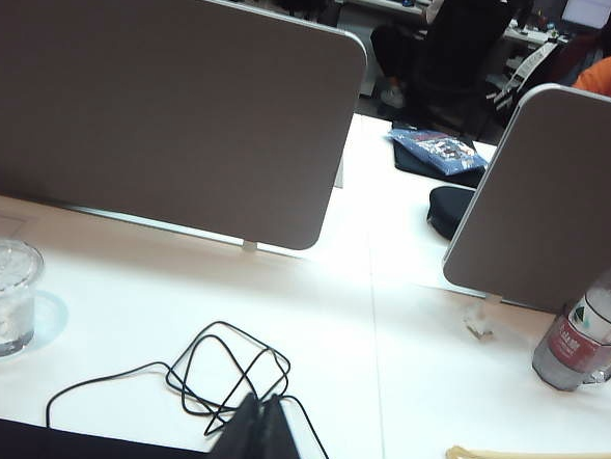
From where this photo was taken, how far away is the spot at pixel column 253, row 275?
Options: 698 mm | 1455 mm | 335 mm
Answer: 698 mm
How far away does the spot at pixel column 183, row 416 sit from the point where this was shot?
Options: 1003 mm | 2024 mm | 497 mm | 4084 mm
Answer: 497 mm
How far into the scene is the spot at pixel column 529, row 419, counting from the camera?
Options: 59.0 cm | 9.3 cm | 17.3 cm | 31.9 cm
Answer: 59.0 cm
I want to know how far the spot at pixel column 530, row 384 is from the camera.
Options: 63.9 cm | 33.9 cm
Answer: 63.9 cm
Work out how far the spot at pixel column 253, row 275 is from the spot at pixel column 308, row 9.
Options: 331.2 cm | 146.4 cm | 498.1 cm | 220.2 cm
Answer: 331.2 cm
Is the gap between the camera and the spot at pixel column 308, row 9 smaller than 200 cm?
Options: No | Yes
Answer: No
